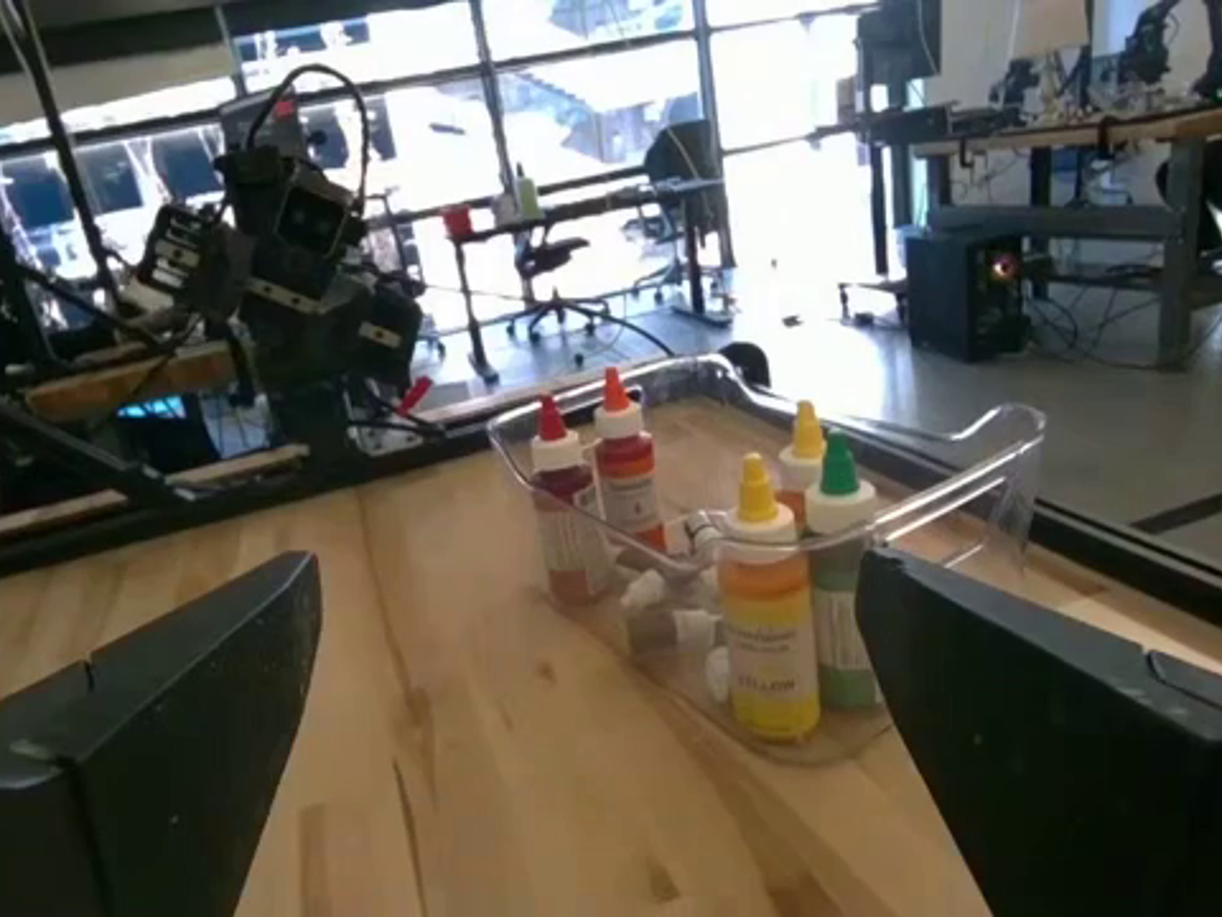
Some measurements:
Input: Looking from the camera, where would a wedge on the red-labelled bottle seen at (571, 536) stop it from drifting sideways into the green cap seen at (843, 482), left or right?
Output: right
Input: Sweeping across the picture rightward, which of the red-labelled bottle seen at (571, 536) or the green cap seen at (843, 482) gets touched last?
Output: the green cap
